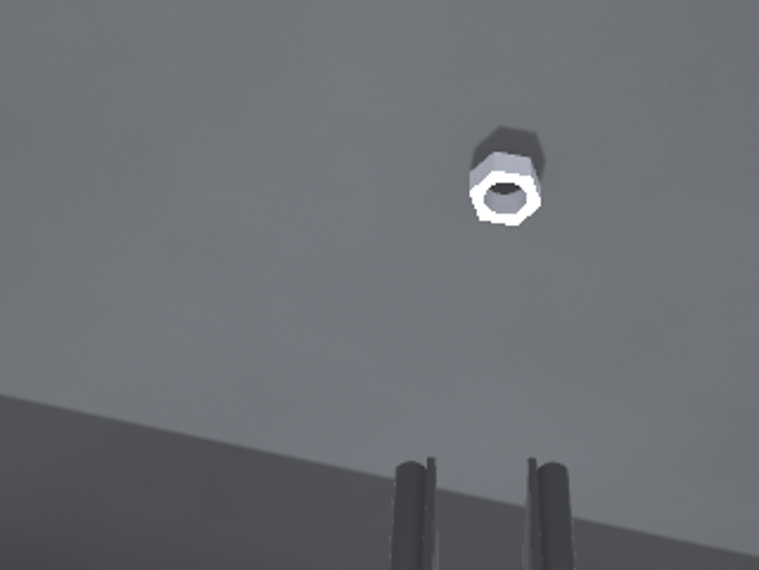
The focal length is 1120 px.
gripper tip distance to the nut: 5.7 cm
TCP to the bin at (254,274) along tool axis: 5.9 cm
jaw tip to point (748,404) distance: 9.3 cm
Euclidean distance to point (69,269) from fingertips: 9.3 cm
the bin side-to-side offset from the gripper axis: 3.7 cm left
